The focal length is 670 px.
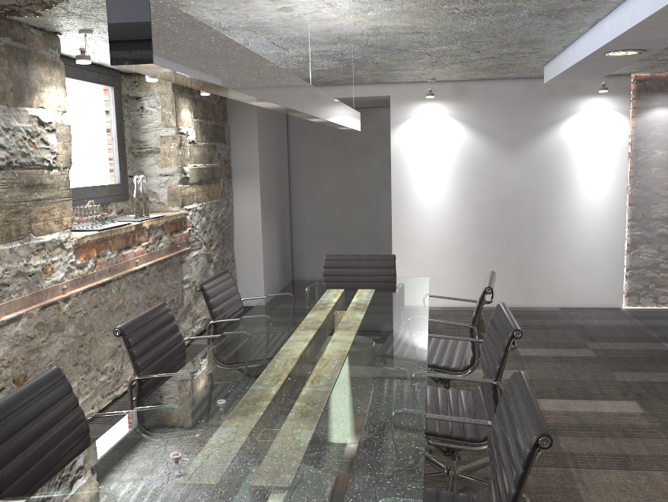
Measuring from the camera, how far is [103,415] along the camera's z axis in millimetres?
2215

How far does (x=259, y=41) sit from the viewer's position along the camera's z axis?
13.0ft

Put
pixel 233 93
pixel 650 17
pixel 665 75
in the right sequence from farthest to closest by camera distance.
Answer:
1. pixel 665 75
2. pixel 650 17
3. pixel 233 93

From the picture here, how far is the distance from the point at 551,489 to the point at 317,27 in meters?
2.53

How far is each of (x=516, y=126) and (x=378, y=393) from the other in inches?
182

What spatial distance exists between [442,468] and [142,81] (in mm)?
3826

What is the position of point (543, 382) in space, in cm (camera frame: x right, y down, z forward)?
(136, 85, 433)

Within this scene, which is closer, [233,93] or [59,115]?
[233,93]

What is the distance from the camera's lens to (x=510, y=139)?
6252 mm

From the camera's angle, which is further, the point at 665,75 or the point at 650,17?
the point at 665,75

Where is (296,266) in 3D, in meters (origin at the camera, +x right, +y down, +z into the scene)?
(-0.45, 0.19, 8.13)

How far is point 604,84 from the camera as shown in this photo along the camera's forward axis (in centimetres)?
585

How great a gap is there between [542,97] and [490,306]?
2.02m

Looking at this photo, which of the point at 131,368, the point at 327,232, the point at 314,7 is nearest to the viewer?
the point at 314,7

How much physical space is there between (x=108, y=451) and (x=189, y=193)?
12.8 ft

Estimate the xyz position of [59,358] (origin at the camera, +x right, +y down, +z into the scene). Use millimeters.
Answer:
(-1445, 566, 3593)

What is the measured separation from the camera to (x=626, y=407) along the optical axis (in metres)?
3.86

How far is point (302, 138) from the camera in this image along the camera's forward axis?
7906 mm

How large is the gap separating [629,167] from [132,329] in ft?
16.3

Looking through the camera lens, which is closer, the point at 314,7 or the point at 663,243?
the point at 314,7

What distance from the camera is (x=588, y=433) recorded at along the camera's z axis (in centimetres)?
353

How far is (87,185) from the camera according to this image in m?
4.69

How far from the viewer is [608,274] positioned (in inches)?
248
